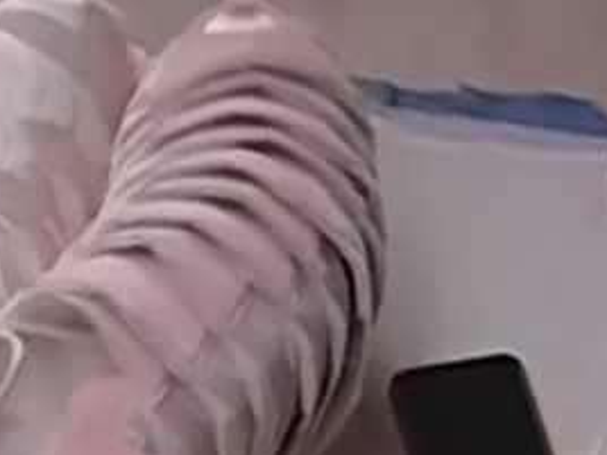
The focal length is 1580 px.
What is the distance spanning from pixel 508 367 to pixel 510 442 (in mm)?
49

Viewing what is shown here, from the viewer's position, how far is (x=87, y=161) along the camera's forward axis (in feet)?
2.902

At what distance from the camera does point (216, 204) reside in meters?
0.804

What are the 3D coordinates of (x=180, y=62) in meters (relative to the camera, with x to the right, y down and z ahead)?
(-0.069, -0.092, 0.892)

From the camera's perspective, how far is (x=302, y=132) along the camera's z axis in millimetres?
866

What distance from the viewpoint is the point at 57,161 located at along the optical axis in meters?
0.881

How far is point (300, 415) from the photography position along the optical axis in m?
0.789

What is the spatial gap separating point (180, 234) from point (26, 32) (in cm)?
22.6

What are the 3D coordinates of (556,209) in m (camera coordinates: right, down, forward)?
(0.165, -0.012, 1.034)

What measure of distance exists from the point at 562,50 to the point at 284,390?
1.498ft

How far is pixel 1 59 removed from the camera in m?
0.896

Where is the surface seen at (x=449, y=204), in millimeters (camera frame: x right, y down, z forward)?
(94, -14, 1018)

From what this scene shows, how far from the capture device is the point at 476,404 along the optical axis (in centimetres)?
90.8

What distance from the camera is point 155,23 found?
1.285 m

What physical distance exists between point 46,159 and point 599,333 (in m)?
0.359

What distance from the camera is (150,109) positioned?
884 mm
